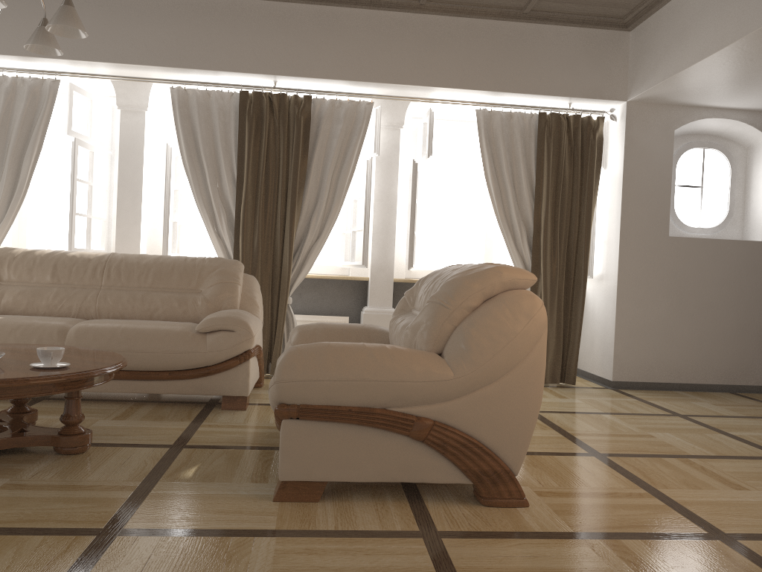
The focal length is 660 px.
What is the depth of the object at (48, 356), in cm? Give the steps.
Endpoints: (36, 351), (64, 351)
Physical size ≈ 11.4 cm
Size in pixels = 64 − 36 = 28 px
Distance = focal length × physical size / size in pixels = 660 × 11.4 / 28 = 268.7 cm
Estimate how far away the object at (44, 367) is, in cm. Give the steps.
Endpoints: (29, 366), (70, 365)
Physical size ≈ 16.5 cm
Size in pixels = √((70 − 29)² + (366 − 365)²) = 41 px
Distance = focal length × physical size / size in pixels = 660 × 16.5 / 41 = 265.6 cm
